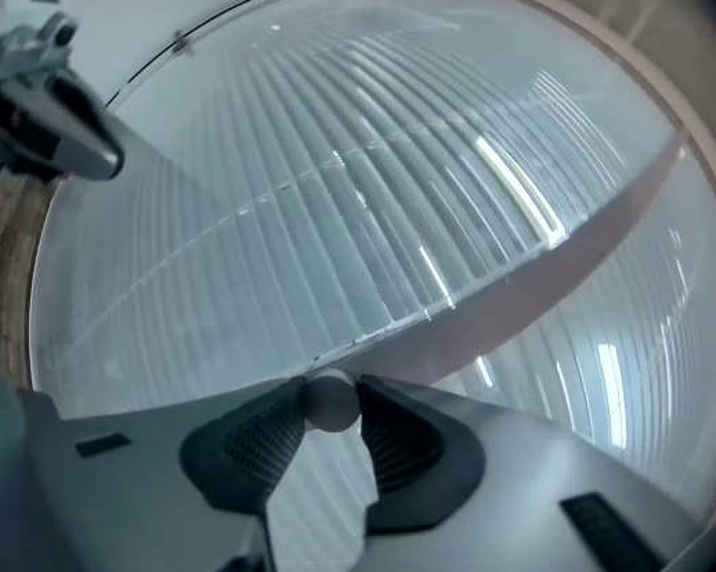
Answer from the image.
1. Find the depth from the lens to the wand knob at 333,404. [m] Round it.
0.11
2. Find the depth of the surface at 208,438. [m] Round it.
0.04
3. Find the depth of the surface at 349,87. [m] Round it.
0.19
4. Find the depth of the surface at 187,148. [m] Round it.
0.20
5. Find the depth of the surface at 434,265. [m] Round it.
0.15
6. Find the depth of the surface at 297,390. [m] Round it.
0.10
